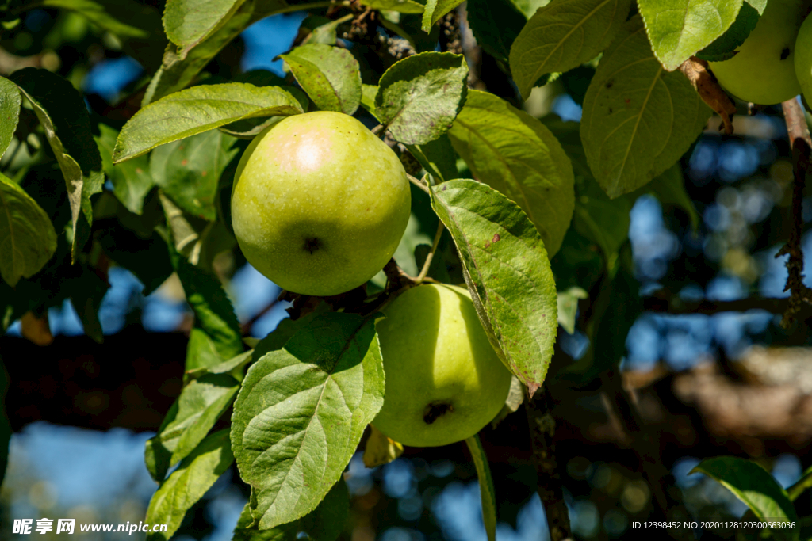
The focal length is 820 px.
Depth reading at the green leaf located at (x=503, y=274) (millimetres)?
290 mm.
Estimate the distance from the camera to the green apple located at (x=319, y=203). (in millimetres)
278 mm.
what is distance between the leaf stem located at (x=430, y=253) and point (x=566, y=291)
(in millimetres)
136 mm.
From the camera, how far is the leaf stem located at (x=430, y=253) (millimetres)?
360 mm.
